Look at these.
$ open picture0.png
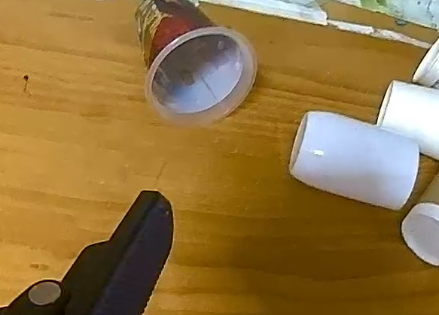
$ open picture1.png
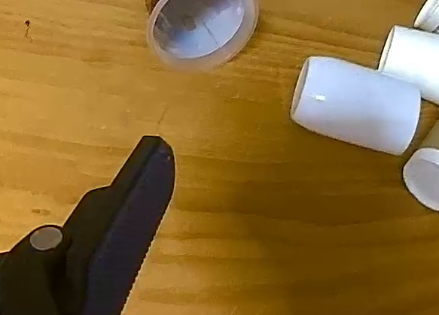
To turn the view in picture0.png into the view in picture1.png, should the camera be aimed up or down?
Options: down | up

down

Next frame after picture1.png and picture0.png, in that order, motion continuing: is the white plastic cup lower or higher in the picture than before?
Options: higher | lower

lower

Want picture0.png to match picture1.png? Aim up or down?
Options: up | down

down

